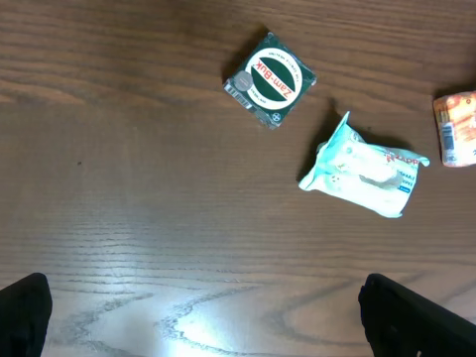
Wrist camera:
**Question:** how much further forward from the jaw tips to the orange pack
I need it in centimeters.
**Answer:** Roughly 25.2 cm.

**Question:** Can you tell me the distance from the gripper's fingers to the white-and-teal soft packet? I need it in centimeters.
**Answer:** Roughly 26.5 cm.

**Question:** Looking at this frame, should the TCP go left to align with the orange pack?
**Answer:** Nope.

